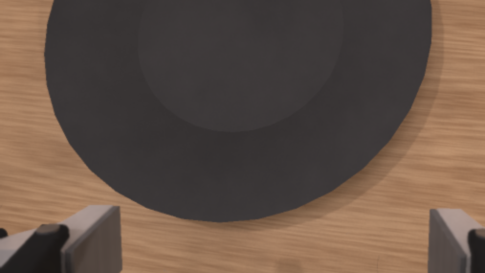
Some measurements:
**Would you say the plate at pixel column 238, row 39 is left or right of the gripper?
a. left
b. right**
a. left

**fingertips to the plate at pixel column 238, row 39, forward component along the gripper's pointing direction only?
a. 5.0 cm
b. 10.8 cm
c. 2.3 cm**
b. 10.8 cm

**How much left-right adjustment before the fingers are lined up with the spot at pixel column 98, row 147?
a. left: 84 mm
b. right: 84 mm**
a. left: 84 mm

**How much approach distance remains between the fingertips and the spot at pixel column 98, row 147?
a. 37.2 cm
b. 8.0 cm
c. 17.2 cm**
b. 8.0 cm

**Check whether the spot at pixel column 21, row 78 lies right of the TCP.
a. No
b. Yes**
a. No

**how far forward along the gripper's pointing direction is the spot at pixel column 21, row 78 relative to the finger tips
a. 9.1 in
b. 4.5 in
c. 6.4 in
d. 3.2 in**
b. 4.5 in

